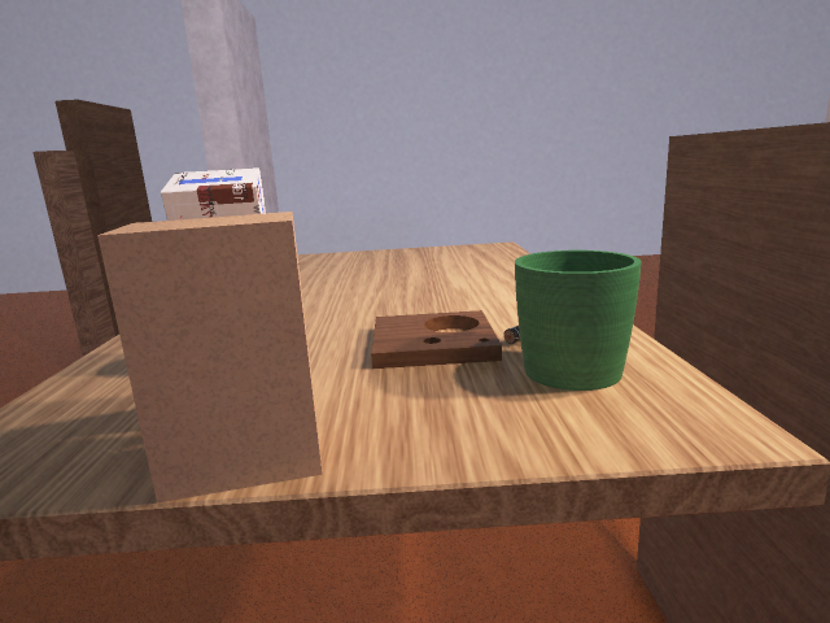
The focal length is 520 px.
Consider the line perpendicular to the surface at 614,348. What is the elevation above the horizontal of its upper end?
7°
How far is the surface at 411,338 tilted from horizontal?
0°
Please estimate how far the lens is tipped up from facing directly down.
74°
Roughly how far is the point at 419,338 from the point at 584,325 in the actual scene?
0.159 m
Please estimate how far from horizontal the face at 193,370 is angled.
90°
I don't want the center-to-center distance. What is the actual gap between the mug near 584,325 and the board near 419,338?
0.020 m
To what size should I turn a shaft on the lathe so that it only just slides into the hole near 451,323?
0.054 m
